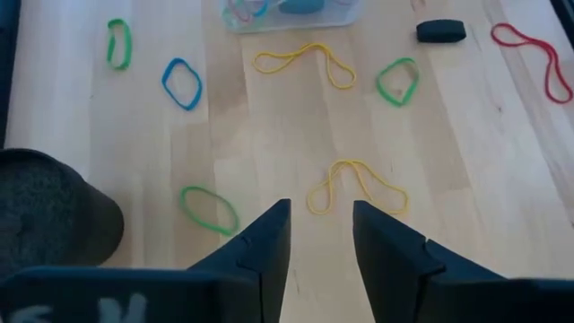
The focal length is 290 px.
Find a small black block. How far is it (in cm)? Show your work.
Position in the image: (443, 30)
Edges: (417, 31), (465, 31)
Span in pixels = 465 - 417 = 48 px
Real span ≈ 5.8 cm
Distance from the camera = focal length · real span / span in pixels = 290 · 5.8 / 48 = 35.0 cm
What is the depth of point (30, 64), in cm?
36.6
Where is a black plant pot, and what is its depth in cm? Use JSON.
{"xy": [60, 218], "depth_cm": 23.1}
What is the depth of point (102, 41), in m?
0.38
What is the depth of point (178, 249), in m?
0.30
